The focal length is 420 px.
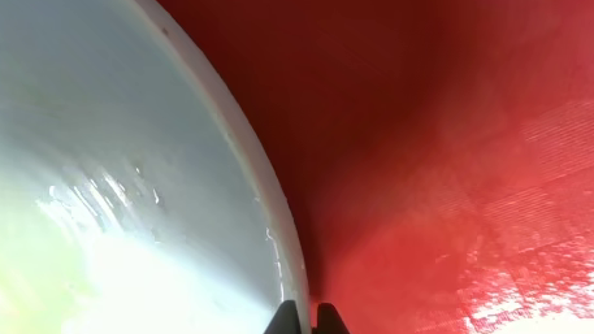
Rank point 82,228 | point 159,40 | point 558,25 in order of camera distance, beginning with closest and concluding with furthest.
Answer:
point 558,25 < point 159,40 < point 82,228

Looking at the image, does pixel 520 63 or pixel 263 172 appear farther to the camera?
pixel 263 172

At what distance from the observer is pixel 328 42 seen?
80 mm

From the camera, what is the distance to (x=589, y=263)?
0.08 meters

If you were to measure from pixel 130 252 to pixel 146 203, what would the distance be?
0.71 inches

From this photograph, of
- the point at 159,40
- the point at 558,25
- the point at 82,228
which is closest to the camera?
the point at 558,25

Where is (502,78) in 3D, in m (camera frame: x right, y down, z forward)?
(0.036, -0.016, 0.073)

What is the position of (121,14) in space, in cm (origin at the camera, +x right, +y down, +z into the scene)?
(-3.6, -3.1, 8.8)

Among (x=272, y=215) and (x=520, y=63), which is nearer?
(x=520, y=63)

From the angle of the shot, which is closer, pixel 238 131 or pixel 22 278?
pixel 238 131

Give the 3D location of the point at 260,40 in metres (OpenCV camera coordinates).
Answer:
(-0.007, -0.025, 0.084)

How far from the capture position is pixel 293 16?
80mm

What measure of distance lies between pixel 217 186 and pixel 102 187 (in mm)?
33

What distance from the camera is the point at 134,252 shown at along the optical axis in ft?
0.37

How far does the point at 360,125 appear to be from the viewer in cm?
8.4

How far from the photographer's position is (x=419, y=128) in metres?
0.08

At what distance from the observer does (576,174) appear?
0.245ft

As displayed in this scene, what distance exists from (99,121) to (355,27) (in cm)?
6.3

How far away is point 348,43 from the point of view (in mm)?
79

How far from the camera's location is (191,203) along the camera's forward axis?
101mm

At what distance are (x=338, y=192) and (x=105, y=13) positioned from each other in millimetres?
62

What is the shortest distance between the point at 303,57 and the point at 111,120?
0.159 feet

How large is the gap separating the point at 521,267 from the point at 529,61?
0.136 feet
